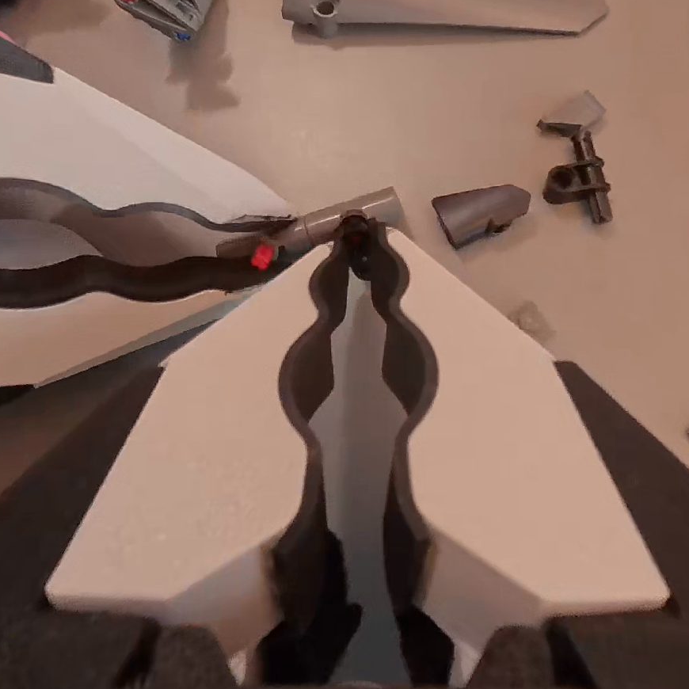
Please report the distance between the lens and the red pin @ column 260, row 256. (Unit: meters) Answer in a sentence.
In this image, the depth of the red pin @ column 260, row 256 is roughly 0.152 m.
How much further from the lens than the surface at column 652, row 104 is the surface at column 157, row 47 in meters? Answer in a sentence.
In this image, the surface at column 157, row 47 is behind the surface at column 652, row 104 by roughly 0.032 m.
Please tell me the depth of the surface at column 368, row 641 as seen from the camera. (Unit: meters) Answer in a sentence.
From the look of it, the surface at column 368, row 641 is 0.154 m from the camera.
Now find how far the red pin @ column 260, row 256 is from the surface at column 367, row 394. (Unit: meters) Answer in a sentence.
The surface at column 367, row 394 and the red pin @ column 260, row 256 are 0.044 m apart.
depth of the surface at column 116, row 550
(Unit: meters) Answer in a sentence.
From the lens, the surface at column 116, row 550 is about 0.070 m away.
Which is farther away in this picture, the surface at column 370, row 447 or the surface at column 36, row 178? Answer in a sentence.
Given the surface at column 370, row 447 and the surface at column 36, row 178, the farther one from the lens is the surface at column 370, row 447.
